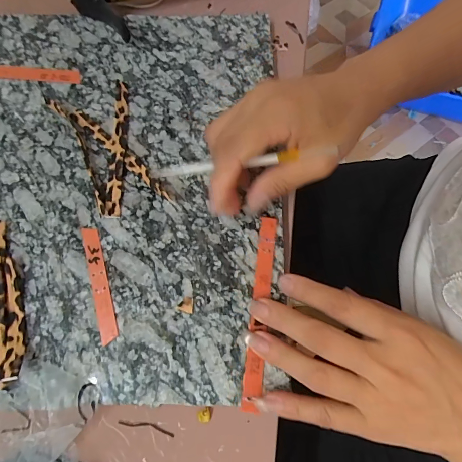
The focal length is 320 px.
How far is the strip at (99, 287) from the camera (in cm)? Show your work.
Opposite edges: (89, 228), (111, 341)
True size ≈ 8.3 cm
Apparent size = √((111 − 89)² + (341 − 228)²) = 115 px
Distance from the camera = focal length × true size ÷ apparent size = 320 × 8.3 ÷ 115 = 23.1 cm
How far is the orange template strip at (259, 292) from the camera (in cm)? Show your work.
Opposite edges: (268, 217), (249, 412)
True size ≈ 13.6 cm
Apparent size = √((268 − 249)² + (412 − 217)²) = 196 px
Distance from the camera = focal length × true size ÷ apparent size = 320 × 13.6 ÷ 196 = 22.2 cm
